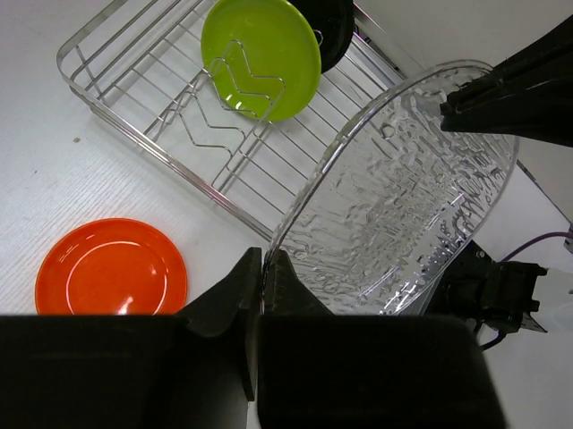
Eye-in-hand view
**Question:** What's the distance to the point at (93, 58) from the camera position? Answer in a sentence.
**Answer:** The point at (93, 58) is at a depth of 16.3in.

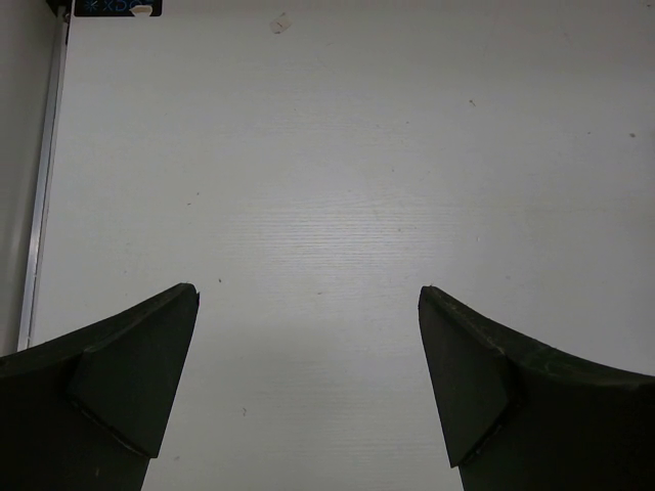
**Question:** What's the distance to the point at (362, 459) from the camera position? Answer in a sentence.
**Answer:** The point at (362, 459) is at a depth of 15.8in.

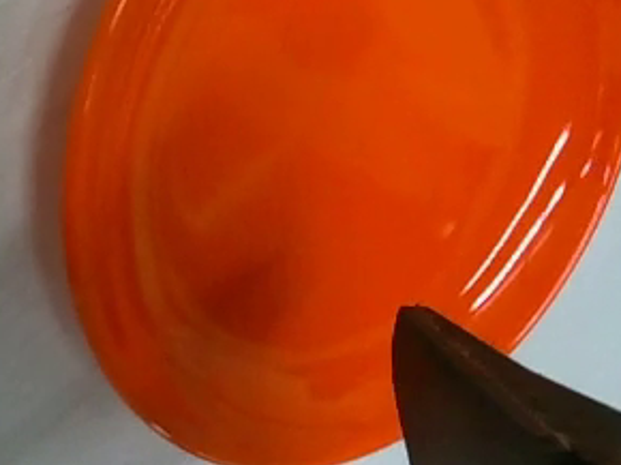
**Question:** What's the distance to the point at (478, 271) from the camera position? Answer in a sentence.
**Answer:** The point at (478, 271) is at a depth of 8.8in.

